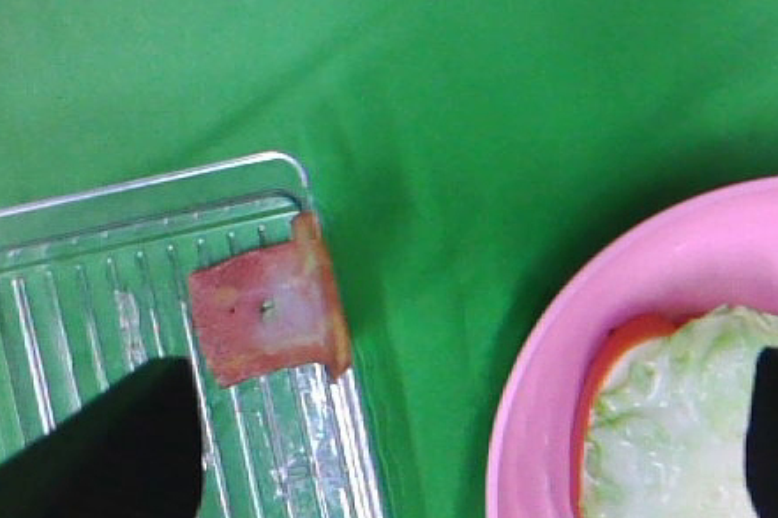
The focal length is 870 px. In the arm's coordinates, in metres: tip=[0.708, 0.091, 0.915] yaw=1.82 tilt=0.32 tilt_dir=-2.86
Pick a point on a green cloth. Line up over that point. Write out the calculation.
Green cloth: at (523, 25)
Spot straight below the gripper: (465, 250)
Error right in the image ≈ 0.019 m
Error up in the image ≈ 0.080 m
Image right, in the arm's axes = (cos(yaw), sin(yaw)) = (cos(1.82), sin(1.82)) = (-0.247, 0.969)
Image up, in the arm's axes = (-sin(yaw), cos(yaw)) = (-0.969, -0.247)
Move = error right × image right + error up × image up = 0.019 × (-0.247, 0.969) + 0.080 × (-0.969, -0.247) = (-0.082, -0.001) m
New position = tip + move = (0.708, 0.091) + (-0.082, -0.001) = (0.626, 0.090) m
Distance to move = √((-0.082)² + (-0.001)²) = 0.082 m
Lined up before the move (within 0.02 m)? 0.082 ≥ 0.02, so no
